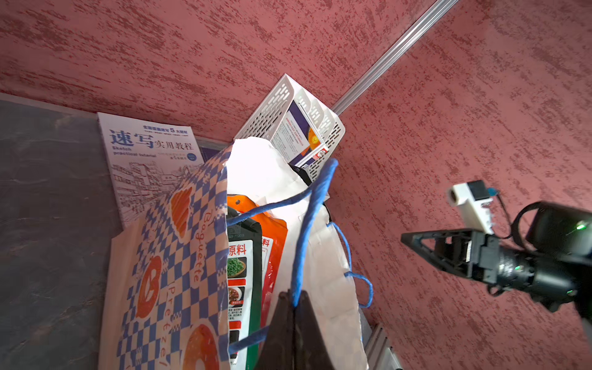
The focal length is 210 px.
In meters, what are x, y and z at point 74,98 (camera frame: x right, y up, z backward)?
(-0.434, 0.159, -0.409)

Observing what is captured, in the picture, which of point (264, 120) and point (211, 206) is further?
point (264, 120)

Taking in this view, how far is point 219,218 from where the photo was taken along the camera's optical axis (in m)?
0.173

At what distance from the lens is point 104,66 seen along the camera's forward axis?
0.390m

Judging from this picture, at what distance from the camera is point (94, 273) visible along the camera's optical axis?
299 millimetres

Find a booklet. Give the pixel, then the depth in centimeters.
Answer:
(150,153), 45.2 centimeters

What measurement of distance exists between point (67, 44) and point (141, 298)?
1.353 ft

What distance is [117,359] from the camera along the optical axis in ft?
0.752

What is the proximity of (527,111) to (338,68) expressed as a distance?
1.740 ft

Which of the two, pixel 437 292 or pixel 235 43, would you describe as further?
pixel 437 292

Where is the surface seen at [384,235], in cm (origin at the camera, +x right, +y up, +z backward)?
(33.0, -17.6, -75.4)

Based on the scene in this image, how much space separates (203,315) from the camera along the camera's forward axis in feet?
0.507

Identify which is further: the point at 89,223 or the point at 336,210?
the point at 336,210

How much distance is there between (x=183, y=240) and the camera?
0.200 m

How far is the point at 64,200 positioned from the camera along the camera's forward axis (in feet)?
1.050

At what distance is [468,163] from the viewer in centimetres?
62.6

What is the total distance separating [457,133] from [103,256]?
0.899 metres

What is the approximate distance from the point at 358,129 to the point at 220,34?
56.8 centimetres
